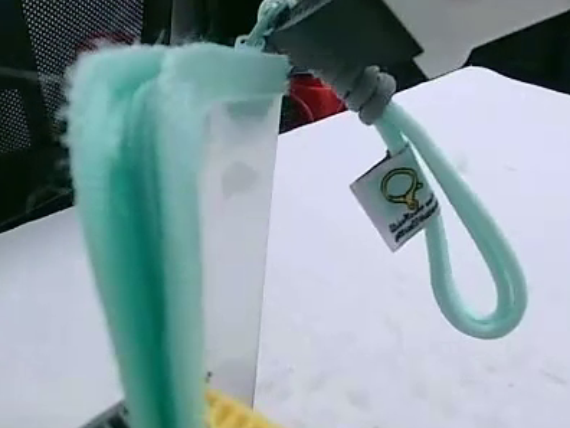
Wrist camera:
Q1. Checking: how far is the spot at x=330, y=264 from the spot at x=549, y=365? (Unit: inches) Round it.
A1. Just about 6 in.

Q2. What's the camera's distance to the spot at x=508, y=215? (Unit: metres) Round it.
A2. Close to 0.47 m.

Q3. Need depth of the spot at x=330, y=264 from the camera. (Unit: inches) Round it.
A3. 17 in, roughly.

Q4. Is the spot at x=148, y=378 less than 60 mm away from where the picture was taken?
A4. no

